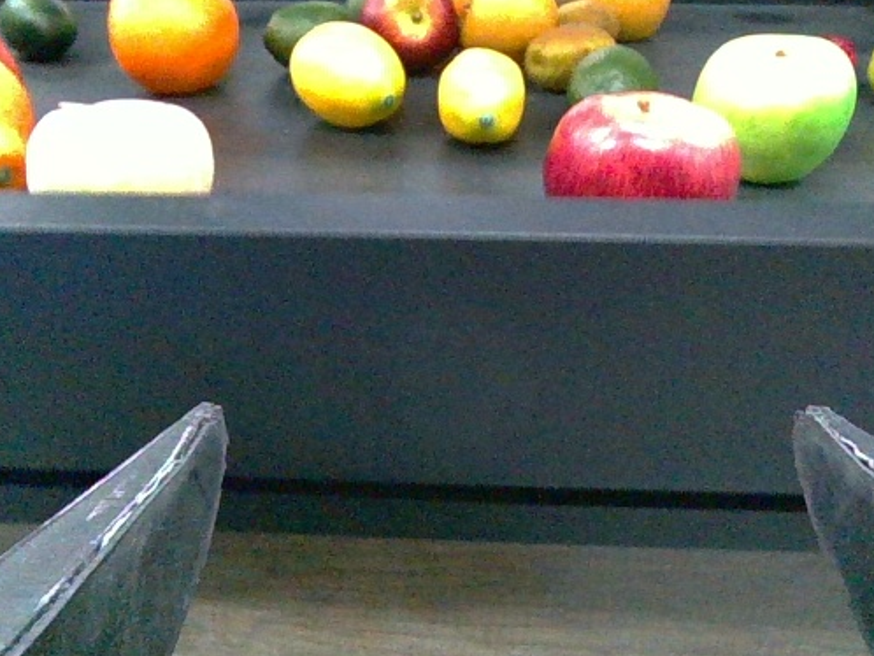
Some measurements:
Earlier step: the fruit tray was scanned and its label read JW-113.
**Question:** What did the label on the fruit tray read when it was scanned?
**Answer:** JW-113

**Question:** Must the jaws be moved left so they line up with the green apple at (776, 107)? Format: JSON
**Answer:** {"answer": false}

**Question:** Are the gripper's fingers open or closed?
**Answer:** The gripper's fingers are open, with a wide gap between them.

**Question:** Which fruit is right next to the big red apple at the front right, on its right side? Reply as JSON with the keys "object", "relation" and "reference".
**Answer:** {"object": "green apple", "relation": "next to", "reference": "red apple"}

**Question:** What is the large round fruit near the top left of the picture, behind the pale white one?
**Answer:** an orange

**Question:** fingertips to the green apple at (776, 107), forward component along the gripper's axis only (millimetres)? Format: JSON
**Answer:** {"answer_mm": 269}

